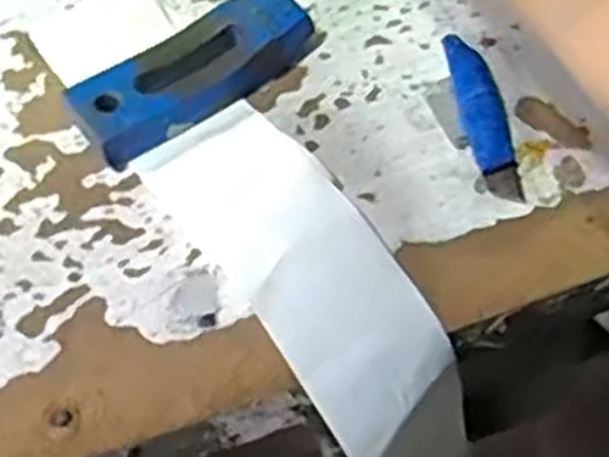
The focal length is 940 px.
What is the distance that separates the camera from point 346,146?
50.2 cm

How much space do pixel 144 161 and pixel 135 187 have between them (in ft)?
0.051

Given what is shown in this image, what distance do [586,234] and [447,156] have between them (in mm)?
84

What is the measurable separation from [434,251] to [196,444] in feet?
0.482

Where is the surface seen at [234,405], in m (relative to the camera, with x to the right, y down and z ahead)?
(-0.031, 0.082, 0.439)

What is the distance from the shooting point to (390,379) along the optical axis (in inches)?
17.28

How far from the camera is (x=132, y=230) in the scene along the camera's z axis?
0.490 meters

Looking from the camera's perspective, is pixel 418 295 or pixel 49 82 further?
pixel 49 82

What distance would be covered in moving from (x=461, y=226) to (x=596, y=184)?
7.3 cm

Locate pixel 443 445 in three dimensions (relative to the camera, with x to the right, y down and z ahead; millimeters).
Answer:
(78, 120, 512)

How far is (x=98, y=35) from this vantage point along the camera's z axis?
0.566 metres

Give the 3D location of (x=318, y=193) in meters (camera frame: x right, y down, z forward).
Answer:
(0.008, -0.018, 0.467)

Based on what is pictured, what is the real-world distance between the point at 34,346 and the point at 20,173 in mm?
109

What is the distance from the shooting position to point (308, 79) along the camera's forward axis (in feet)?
1.746

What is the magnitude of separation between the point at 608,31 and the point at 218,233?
240 millimetres

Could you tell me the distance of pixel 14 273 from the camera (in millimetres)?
485

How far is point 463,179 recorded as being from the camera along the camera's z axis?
0.476m

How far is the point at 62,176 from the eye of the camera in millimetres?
519

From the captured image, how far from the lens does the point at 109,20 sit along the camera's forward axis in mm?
574

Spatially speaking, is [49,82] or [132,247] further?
[49,82]

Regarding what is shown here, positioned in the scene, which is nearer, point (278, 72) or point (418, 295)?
point (418, 295)
